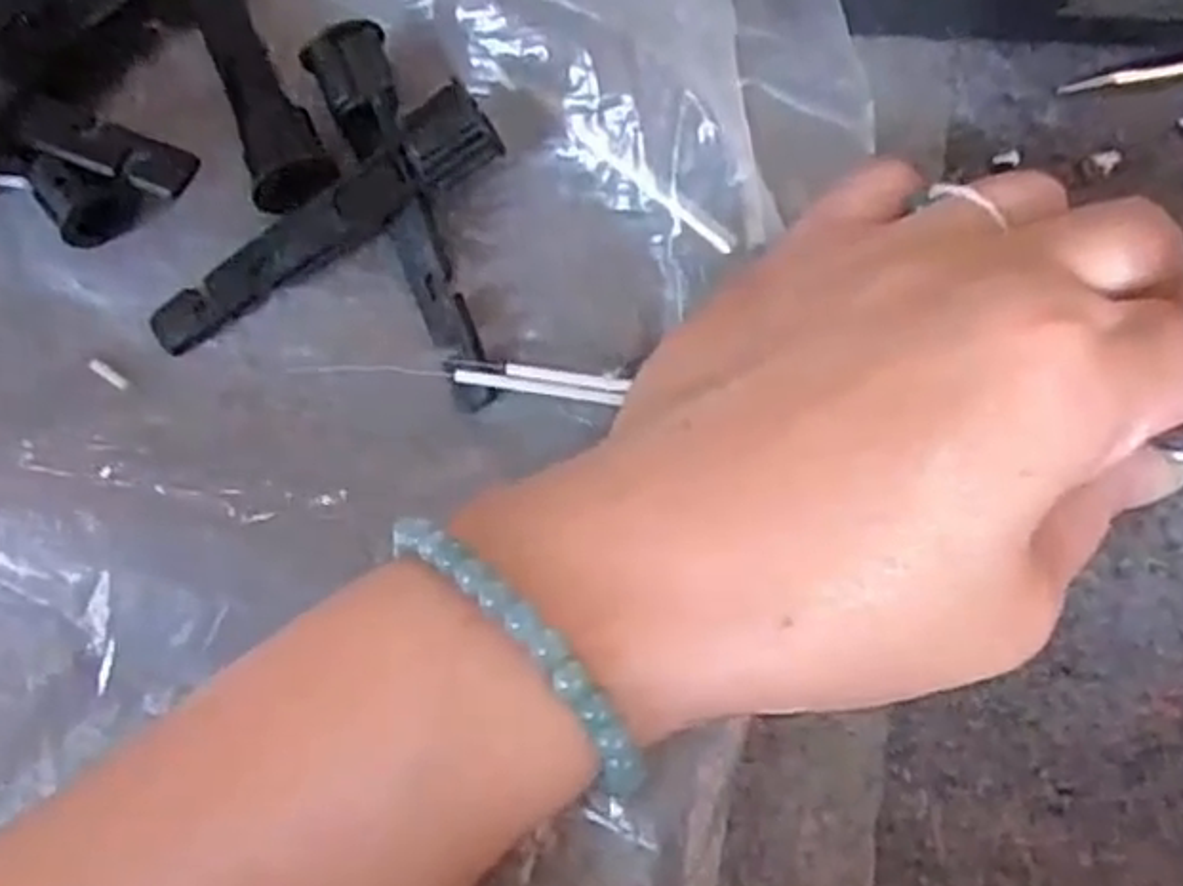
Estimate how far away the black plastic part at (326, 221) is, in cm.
24.2
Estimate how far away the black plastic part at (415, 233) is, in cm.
23.9
